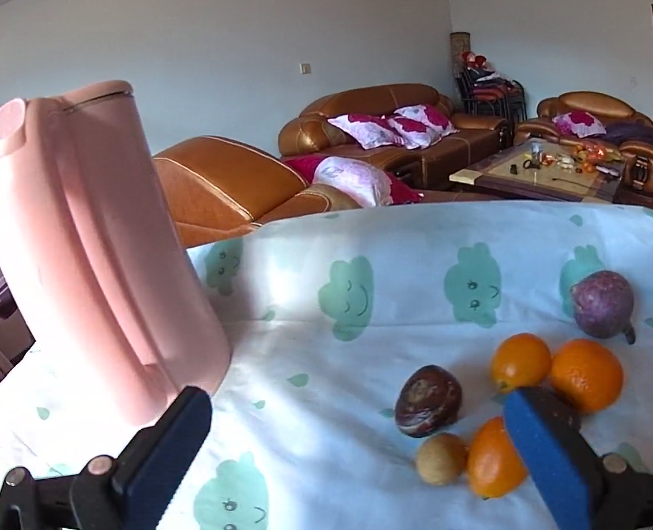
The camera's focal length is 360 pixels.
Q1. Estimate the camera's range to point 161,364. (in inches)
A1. 7.5 in

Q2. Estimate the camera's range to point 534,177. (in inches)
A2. 56.8 in

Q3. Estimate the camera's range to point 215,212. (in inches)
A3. 42.3 in

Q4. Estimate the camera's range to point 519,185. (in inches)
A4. 54.1 in

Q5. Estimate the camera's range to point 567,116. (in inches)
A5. 103.7 in

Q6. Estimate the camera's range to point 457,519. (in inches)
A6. 4.9 in

